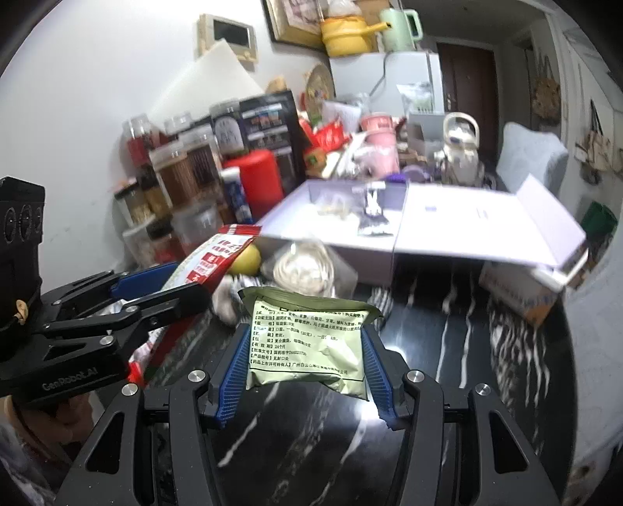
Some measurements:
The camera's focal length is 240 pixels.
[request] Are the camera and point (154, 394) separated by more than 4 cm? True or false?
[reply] True.
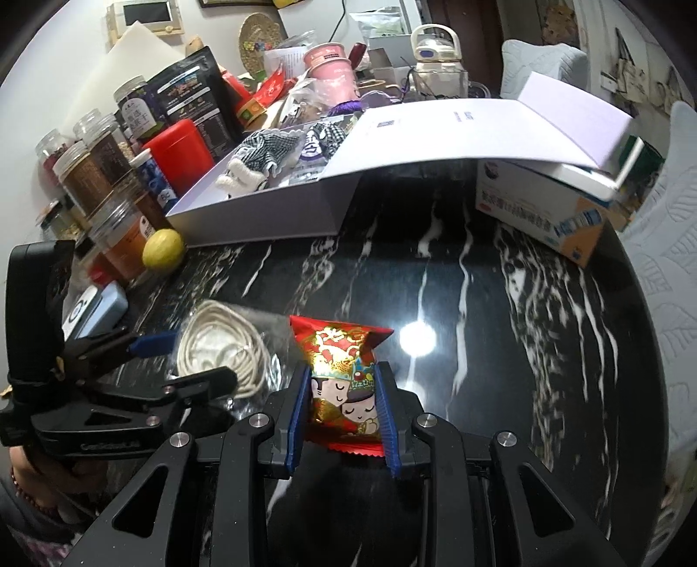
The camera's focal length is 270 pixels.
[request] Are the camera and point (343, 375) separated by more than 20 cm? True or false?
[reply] False.
